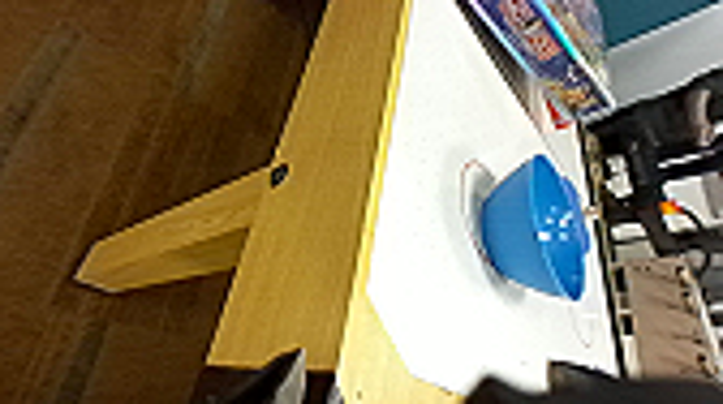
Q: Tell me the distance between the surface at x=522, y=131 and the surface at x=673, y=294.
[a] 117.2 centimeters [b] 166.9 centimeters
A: [b]
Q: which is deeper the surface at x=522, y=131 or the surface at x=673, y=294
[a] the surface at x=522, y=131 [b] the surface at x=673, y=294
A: [b]
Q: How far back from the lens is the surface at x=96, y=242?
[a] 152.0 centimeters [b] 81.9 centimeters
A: [b]
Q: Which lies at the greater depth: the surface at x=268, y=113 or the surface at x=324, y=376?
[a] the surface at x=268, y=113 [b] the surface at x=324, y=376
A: [a]
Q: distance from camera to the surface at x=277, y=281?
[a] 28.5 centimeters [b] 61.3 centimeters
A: [a]
